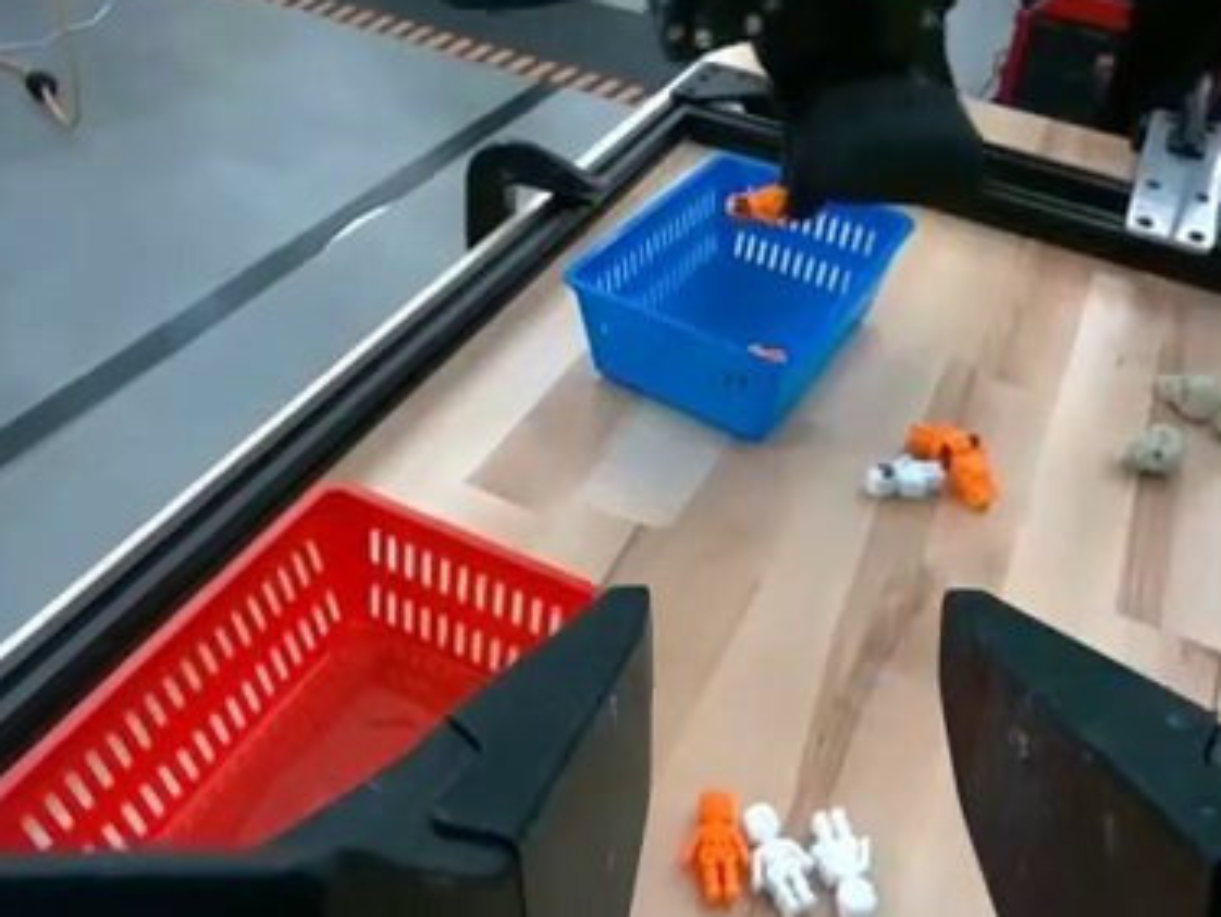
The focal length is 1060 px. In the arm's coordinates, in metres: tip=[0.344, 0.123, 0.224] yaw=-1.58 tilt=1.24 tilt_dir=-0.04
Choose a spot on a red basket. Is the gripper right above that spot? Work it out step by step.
Red basket: at (275, 706)
Where the gripper would land: below the picture
Offset right in the picture ≈ -0.134 m
Offset up in the picture ≈ 0.145 m
Picture right, in the arm's axes = (cos(yaw), sin(yaw)) = (cos(-1.58), sin(-1.58)) = (-0.009, -1.000)
Picture up, in the arm's axes = (-sin(yaw), cos(yaw)) = (1.000, -0.009)
Move = offset right * picture right + offset up * picture up = -0.134 * (-0.009, -1.000) + 0.145 * (1.000, -0.009) = (0.146, 0.133) m
New position = tip + move = (0.344, 0.123) + (0.146, 0.133) = (0.490, 0.256) m
Length of the move = sqrt(0.146^2 + 0.133^2) = 0.197 m
Lined up (within 0.02 m)? 0.197 >= 0.02, so no
